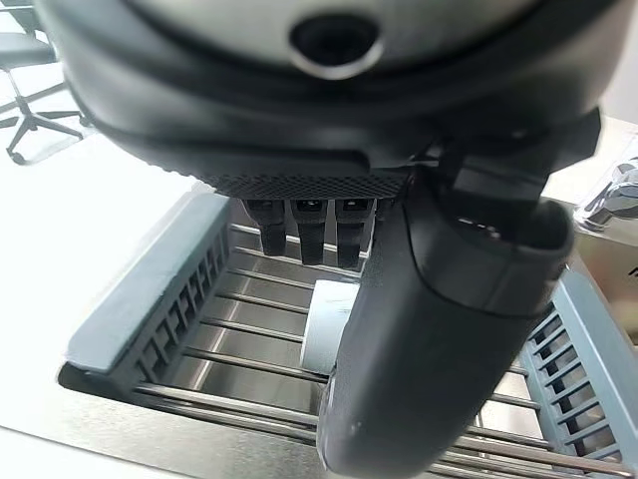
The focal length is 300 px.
Input: Looking at this photo, is pixel x=30, y=435 or pixel x=111, y=310 farther from where the picture was taken? Tell me briefly.
Output: Pixel x=111, y=310, by depth.
Input: Is pixel x=434, y=265 out past 3 centimeters from the camera? (Y/N)
Output: Y
Input: Tell which is farther away: pixel x=236, y=292 or pixel x=49, y=267. Tell me briefly.
Output: I'd go with pixel x=236, y=292.
Input: depth of pixel x=620, y=372
Give it in cm. Tell me briefly.
Output: Maybe 21.1 centimeters.
Input: Is it more than 20 centimeters from the camera to pixel x=391, y=414? (Y/N)
Output: N
Input: Compute the norm of the vector from pixel x=236, y=292 to pixel x=391, y=414. Give it in cm. Tell me briefly.
Output: They're about 22.4 centimeters apart.
